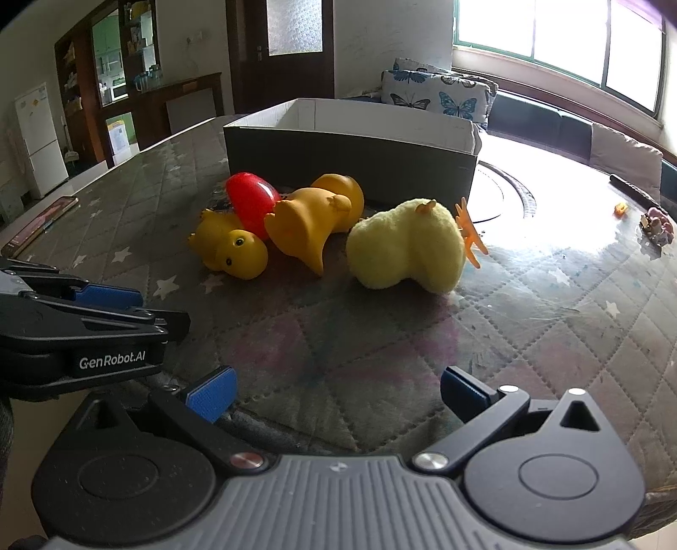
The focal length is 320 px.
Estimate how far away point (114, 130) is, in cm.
288.0
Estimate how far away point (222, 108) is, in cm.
216.8
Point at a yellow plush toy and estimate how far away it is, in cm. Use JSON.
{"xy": [417, 241], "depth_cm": 19.7}
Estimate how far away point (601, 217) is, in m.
0.331
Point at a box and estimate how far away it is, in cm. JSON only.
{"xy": [400, 153], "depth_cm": 26.9}
